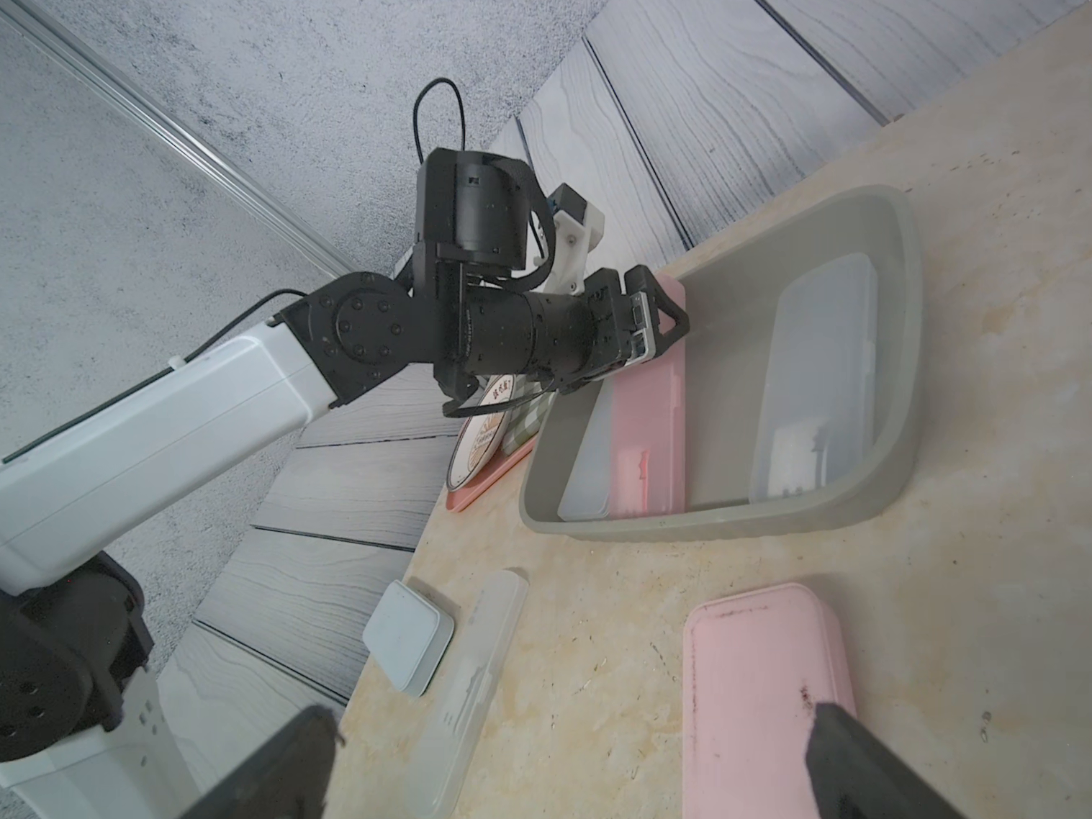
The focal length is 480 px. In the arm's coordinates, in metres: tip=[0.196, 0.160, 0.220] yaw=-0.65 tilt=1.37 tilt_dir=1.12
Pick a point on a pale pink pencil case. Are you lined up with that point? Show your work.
Pale pink pencil case: at (762, 641)
Going straight down, the gripper lands: below the image
Offset right in the image ~ -0.036 m
Offset up in the image ~ 0.089 m
Image right, in the arm's axes = (cos(yaw), sin(yaw)) = (cos(-0.65), sin(-0.65)) = (0.796, -0.605)
Image up, in the arm's axes = (-sin(yaw), cos(yaw)) = (0.605, 0.796)
Move = offset right * image right + offset up * image up = -0.036 * (0.796, -0.605) + 0.089 * (0.605, 0.796) = (0.025, 0.093) m
Target = tip + move = (0.196, 0.160) + (0.025, 0.093) = (0.221, 0.253) m
Length of the move = sqrt(0.025**2 + 0.093**2) = 0.096 m
Lined up (within 0.02 m)? 0.096 >= 0.02, so no
